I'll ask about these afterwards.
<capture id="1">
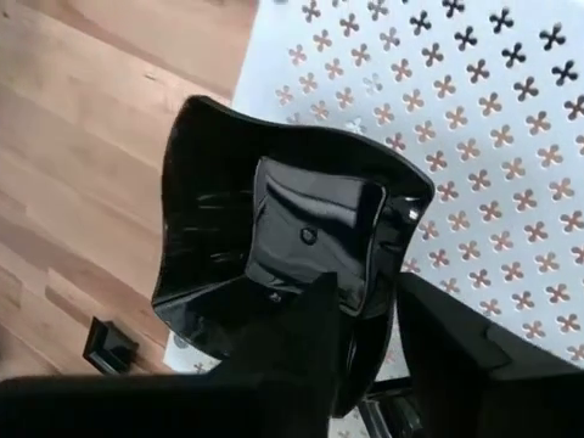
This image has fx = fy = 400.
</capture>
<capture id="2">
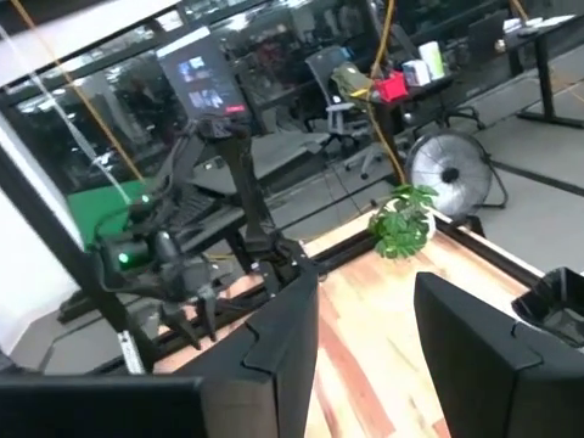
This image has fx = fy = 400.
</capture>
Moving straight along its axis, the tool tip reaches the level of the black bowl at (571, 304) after 0.28 metres.
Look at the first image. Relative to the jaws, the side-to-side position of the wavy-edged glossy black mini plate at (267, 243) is 0.03 metres to the left.
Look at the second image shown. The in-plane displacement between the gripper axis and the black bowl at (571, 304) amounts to 0.26 metres to the right and 0.19 metres down.
